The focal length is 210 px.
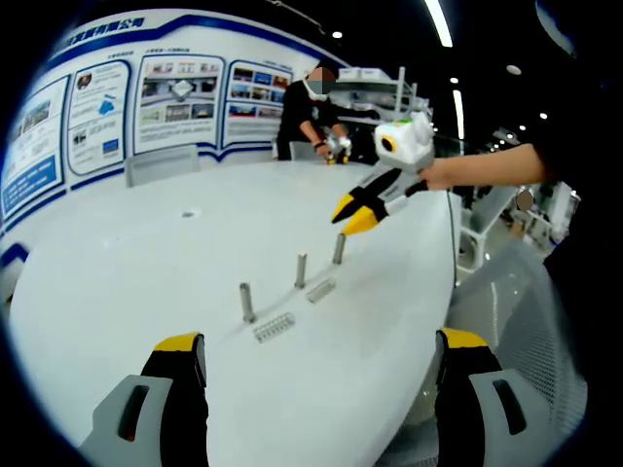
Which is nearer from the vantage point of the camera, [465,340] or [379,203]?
[465,340]

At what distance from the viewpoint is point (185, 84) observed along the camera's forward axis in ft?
4.20

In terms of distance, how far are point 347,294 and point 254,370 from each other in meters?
0.18

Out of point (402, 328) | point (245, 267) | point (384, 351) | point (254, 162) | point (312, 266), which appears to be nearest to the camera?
point (384, 351)

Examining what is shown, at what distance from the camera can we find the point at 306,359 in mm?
200

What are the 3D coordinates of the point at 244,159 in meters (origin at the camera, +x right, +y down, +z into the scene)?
(-0.874, -0.970, 2.286)

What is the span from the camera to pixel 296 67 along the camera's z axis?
2.11 m

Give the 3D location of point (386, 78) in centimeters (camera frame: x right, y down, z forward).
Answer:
(91.1, -206.9, 195.6)

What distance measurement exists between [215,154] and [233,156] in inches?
9.25

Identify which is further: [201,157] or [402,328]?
[201,157]

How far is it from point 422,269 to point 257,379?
36.4 cm

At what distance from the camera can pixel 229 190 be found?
0.68 meters

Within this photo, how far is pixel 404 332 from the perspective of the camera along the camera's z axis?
243 millimetres

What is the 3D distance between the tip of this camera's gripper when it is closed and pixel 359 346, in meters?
0.14

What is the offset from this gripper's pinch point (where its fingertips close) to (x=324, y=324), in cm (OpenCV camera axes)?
(0.7, 5.2, 13.3)

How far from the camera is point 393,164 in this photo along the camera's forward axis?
0.28m

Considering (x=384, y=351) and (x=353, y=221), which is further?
(x=353, y=221)

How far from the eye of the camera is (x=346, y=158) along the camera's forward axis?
5.016ft

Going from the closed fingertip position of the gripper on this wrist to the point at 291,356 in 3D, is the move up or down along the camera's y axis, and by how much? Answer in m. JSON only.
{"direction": "down", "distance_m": 0.073}

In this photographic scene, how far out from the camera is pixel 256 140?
2285mm

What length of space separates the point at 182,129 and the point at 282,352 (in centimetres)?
221.5

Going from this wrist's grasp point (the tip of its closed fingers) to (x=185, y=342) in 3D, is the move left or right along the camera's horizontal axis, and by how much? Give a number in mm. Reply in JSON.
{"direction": "left", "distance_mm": 69}

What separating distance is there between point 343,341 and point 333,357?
1.09 inches

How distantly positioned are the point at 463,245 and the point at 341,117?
6.847 ft

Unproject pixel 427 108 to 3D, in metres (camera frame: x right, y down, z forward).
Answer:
(1.812, -2.114, 2.505)

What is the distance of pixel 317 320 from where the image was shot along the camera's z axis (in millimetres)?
252

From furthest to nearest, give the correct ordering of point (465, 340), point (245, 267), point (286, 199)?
1. point (286, 199)
2. point (245, 267)
3. point (465, 340)
